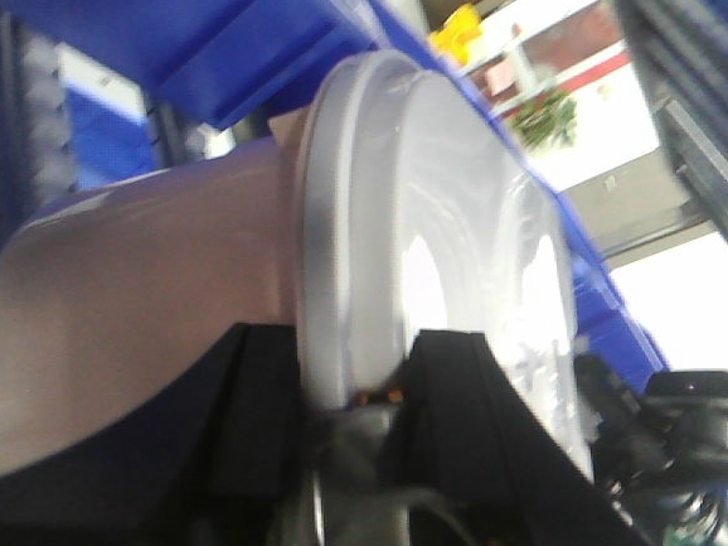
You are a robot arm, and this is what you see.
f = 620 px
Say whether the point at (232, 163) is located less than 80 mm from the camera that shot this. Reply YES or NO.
NO.
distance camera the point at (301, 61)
541 mm.
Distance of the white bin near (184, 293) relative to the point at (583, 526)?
113 mm.
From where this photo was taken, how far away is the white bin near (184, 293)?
156 mm.
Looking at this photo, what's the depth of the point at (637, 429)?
405 mm.
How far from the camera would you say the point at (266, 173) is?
159 mm.
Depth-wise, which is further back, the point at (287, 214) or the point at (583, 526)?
The point at (287, 214).
